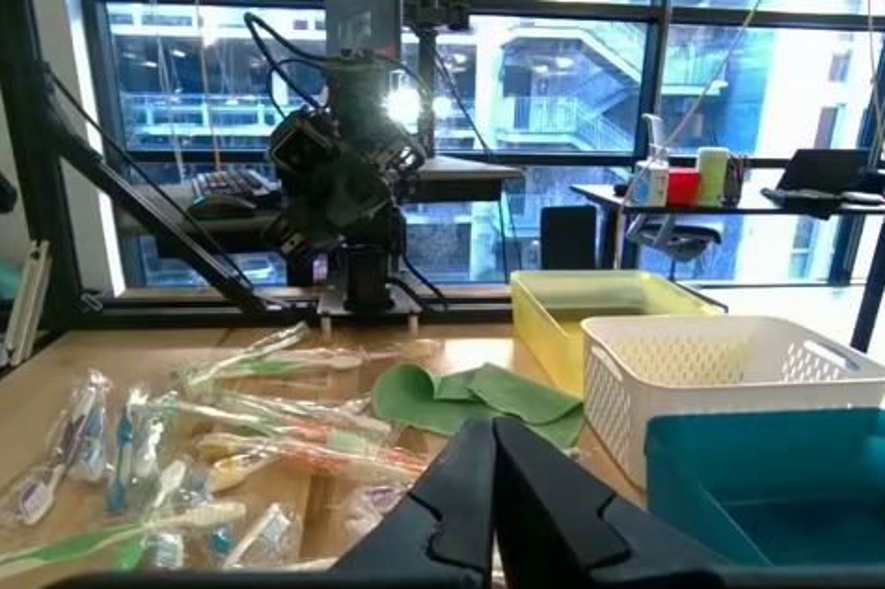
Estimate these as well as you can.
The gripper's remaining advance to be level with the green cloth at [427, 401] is 39.1 cm.
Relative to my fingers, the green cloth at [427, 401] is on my left.
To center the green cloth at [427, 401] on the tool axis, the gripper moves 2.5 cm to the left and 19.0 cm down.
